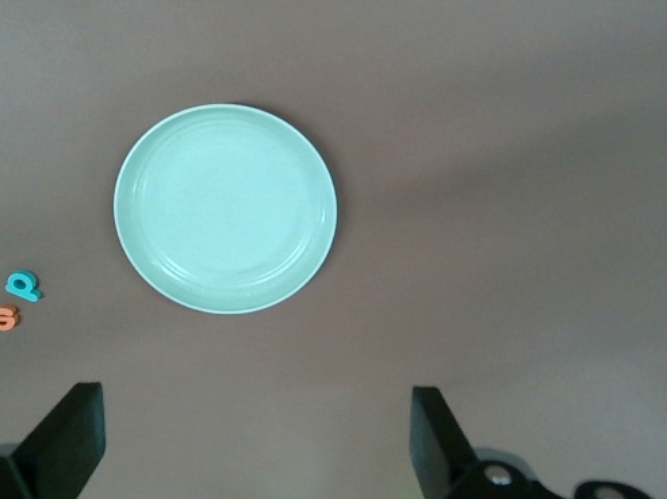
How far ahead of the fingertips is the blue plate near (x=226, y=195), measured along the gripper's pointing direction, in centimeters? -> 32.6 cm
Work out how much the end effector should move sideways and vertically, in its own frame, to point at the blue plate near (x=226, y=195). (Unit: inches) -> 2.0 in to the left and 1.3 in up
